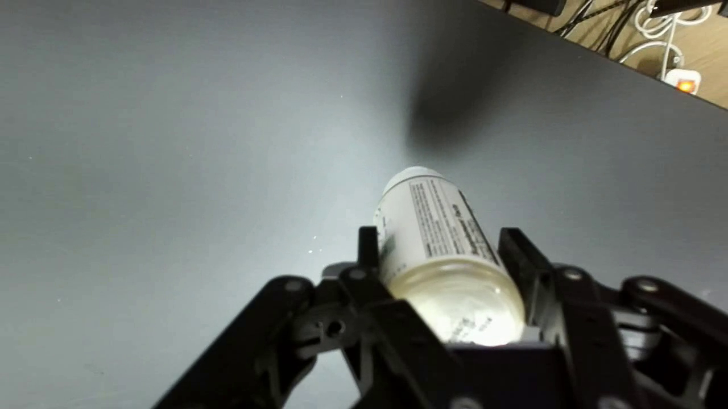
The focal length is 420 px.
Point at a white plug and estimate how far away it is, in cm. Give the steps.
Position in the image: (678, 76)
Edge pixels: (668, 70), (699, 86)
Apparent span = √((699 - 668)² + (86 - 70)²) = 35 px
Actual span ≈ 9.1 cm
Distance from the camera = focal length × actual span / apparent span = 420 × 9.1 / 35 = 109.2 cm
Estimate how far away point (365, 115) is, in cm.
30.3
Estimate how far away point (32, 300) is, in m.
0.385
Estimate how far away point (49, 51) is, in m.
0.308
